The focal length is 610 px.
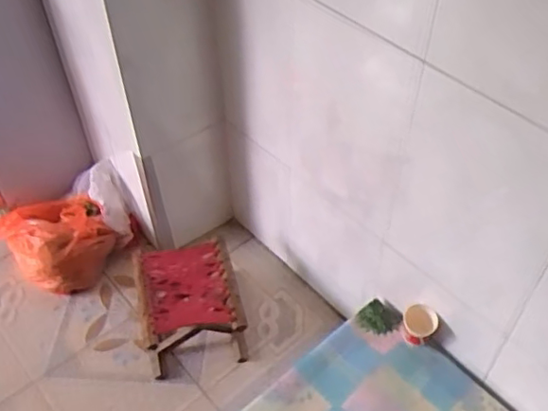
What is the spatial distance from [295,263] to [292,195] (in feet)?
0.698

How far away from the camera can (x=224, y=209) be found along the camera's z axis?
1.661 m

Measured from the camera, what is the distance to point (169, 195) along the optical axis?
5.454ft

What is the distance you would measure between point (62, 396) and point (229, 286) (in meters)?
0.457

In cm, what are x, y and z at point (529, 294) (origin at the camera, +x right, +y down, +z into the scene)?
(43.7, 15.2, 102.5)

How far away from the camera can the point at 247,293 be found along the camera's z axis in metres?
1.582

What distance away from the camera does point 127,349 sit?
1.471 m

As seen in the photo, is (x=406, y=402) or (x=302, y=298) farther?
(x=302, y=298)

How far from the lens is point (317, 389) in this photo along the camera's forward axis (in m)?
1.204

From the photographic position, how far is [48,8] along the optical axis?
1400 millimetres

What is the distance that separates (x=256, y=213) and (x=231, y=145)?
232 millimetres

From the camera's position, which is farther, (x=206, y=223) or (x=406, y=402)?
(x=206, y=223)

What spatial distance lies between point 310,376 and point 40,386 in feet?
2.166

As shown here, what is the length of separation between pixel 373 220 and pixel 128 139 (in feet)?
2.069

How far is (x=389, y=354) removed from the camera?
125.1cm

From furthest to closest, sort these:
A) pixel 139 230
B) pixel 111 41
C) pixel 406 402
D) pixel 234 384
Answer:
pixel 139 230, pixel 234 384, pixel 111 41, pixel 406 402

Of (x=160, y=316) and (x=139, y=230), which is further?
(x=139, y=230)

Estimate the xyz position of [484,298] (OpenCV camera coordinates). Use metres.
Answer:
(0.400, 0.177, 1.142)

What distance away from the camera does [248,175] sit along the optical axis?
151.9cm

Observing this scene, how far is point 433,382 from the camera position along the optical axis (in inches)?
47.59

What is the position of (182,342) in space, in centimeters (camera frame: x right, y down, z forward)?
(-22.0, 32.9, 146.7)

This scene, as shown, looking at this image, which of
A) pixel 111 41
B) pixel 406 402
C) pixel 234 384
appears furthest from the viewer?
pixel 234 384

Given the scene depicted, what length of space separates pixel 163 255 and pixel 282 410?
515mm
